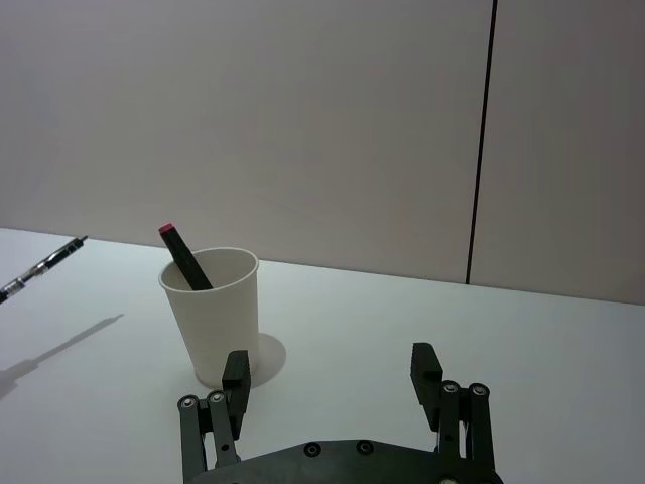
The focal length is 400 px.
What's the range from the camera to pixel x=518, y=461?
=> 295 mm
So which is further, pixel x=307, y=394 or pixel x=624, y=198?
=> Pixel x=624, y=198
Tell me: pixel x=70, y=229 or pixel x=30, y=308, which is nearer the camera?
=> Pixel x=30, y=308
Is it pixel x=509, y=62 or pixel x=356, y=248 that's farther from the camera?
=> Pixel x=356, y=248
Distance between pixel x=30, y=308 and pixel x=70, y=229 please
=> 264 mm
